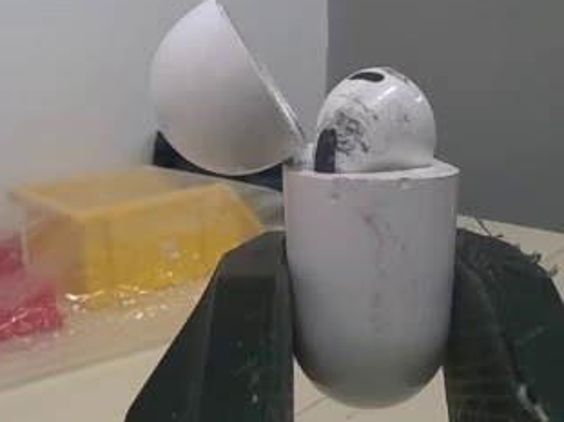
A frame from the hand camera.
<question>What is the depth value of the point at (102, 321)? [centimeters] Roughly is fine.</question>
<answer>50 cm.</answer>
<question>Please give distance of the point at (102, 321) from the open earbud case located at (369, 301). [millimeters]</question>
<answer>444 mm.</answer>
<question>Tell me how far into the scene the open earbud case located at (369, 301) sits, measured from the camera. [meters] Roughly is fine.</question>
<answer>0.08 m.</answer>
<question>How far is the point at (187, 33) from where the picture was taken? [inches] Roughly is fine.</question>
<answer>3 in.</answer>
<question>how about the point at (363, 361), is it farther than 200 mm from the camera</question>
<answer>No.</answer>
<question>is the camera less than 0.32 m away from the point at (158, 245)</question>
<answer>No.</answer>
